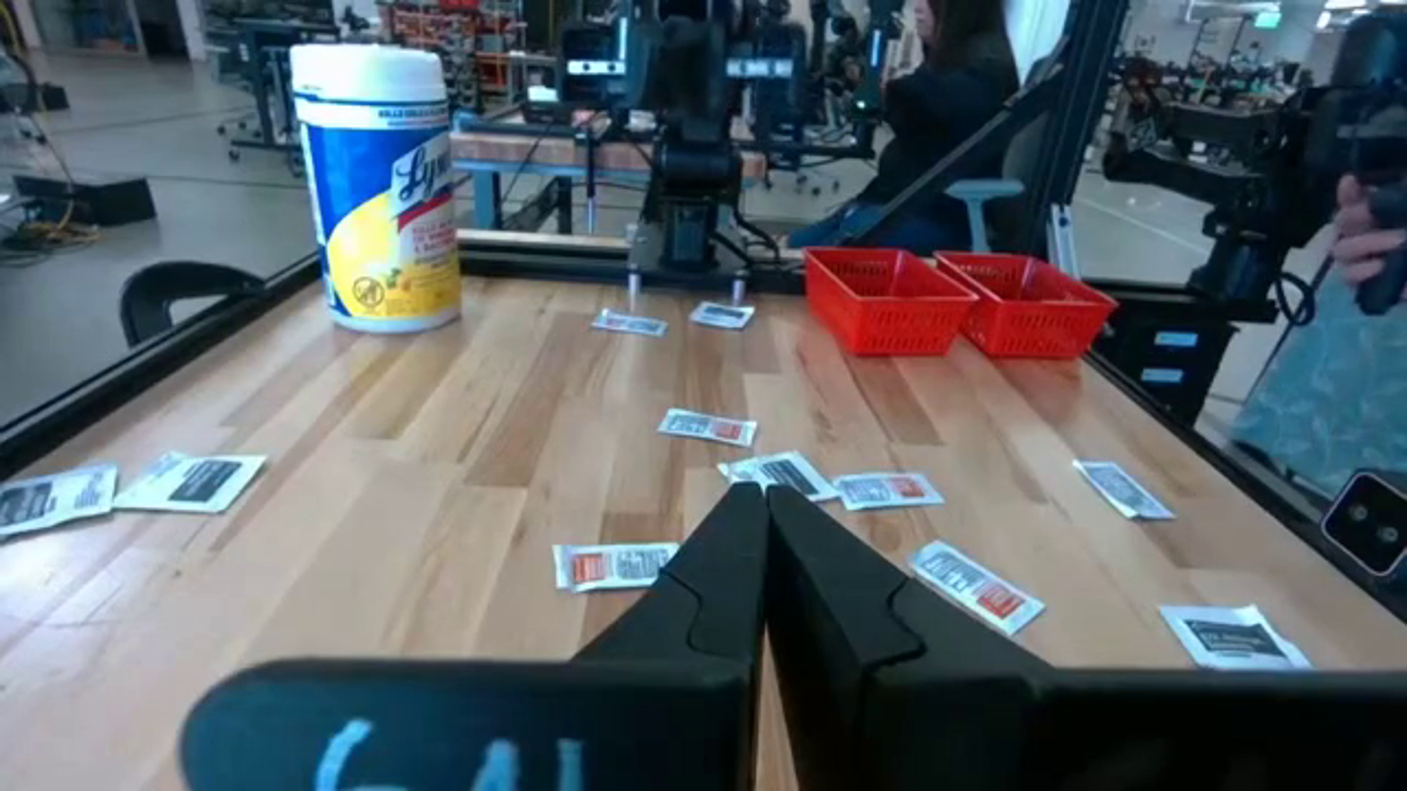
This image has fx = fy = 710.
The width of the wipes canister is 10.3 cm.
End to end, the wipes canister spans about 21.0 cm.
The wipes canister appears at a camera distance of 50.1 cm.
